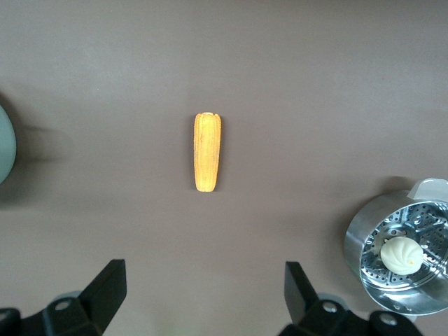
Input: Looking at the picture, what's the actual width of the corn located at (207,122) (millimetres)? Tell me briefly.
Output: Width-wise, the corn located at (207,122) comes in at 48 millimetres.
